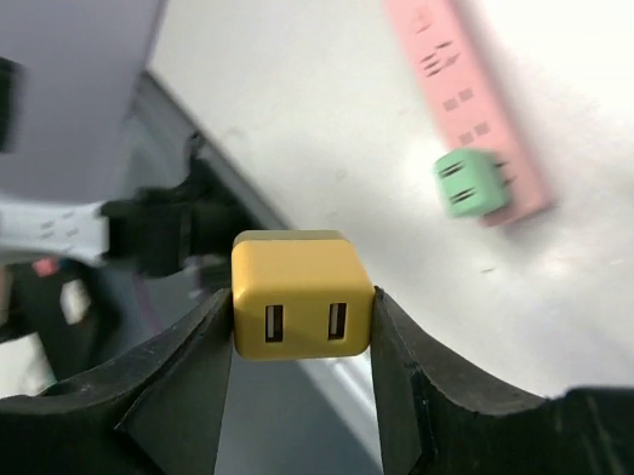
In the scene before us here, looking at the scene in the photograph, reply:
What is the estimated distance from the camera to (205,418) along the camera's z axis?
109mm

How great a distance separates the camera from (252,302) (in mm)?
129

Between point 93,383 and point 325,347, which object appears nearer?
point 93,383

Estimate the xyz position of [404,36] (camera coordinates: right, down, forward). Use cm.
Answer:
(6.7, -15.4, 36.5)

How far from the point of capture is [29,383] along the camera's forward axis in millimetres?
1375

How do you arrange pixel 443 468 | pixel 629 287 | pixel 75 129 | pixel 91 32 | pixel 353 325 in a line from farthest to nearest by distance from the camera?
pixel 75 129 → pixel 91 32 → pixel 629 287 → pixel 353 325 → pixel 443 468

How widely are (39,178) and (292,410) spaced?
50.8 cm

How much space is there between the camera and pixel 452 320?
38.3 cm

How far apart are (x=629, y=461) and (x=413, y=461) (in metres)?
0.052

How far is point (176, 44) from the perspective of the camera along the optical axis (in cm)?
62.8

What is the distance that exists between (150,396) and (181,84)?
61.7cm

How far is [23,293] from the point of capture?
100.9cm

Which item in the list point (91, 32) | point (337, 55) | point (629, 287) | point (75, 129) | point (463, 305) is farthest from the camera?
point (75, 129)

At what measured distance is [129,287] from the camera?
76.2 centimetres

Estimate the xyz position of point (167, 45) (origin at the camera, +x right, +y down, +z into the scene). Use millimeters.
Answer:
(-201, -259, 642)

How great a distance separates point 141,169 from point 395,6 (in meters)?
0.480

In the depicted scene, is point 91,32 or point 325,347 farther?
point 91,32

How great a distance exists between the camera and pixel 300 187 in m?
0.491

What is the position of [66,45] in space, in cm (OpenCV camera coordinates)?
(-32.1, -24.6, 60.7)

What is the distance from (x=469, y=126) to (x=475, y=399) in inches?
11.64

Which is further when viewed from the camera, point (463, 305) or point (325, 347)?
point (463, 305)

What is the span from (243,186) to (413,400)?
489mm

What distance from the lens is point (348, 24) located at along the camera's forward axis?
43.4 cm
